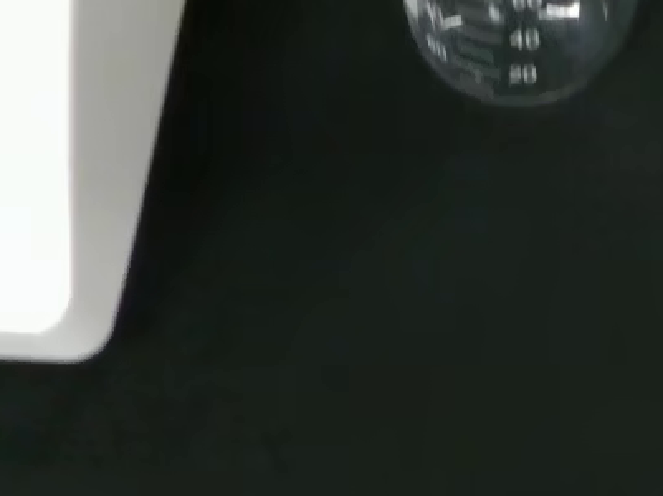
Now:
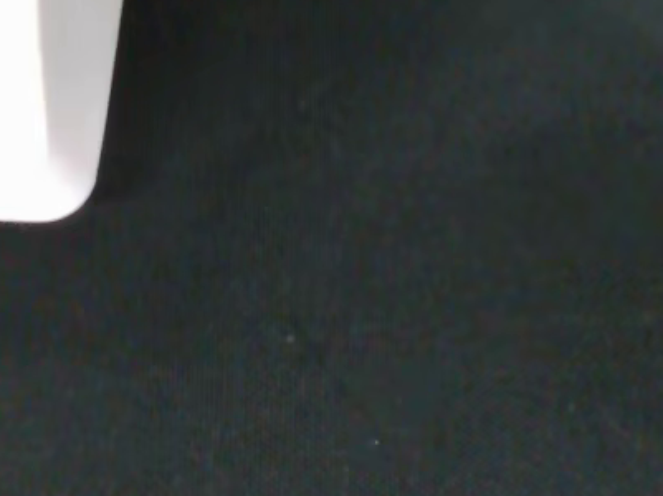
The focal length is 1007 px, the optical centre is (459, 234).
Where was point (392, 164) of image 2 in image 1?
[355, 307]
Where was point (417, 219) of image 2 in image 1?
[373, 353]
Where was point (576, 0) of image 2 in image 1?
[513, 173]
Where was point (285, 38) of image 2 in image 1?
[273, 203]
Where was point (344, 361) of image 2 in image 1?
[305, 473]
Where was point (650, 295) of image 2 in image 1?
[565, 420]
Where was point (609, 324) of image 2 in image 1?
[529, 445]
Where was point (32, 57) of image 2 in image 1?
[62, 225]
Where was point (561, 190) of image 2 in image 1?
[494, 330]
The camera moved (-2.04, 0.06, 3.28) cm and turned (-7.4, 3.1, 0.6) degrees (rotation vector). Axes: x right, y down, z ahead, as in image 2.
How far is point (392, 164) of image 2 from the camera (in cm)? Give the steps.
Same point in image 1: (355, 307)
Lens distortion: small
With the camera's turn undone = (355, 307) rotated by (7.4, -3.1, -0.6) degrees = (300, 178)
Shift in x = 300 - 392 = -92 px
Pixels from centre = 300 - 459 = -159 px
Depth = (focal length * move right - pixels from centre * move ahead) / shift = (1007 * (-2.04) - (-159) * 3.28) / (-92) = (-2054.28 - (-521.52)) / (-92) = -1532.76 / (-92) = 16.7 cm
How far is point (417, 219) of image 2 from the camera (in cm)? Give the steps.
Same point in image 1: (373, 353)
Lens distortion: small
With the camera's turn undone = (373, 353) rotated by (7.4, -3.1, -0.6) degrees = (319, 224)
Shift in x = 319 - 417 = -98 px
Pixels from centre = 319 - 459 = -140 px
Depth = (focal length * move right - pixels from centre * move ahead) / shift = (1007 * (-2.04) - (-140) * 3.28) / (-98) = (-2054.28 - (-459.2)) / (-98) = -1595.08 / (-98) = 16.3 cm
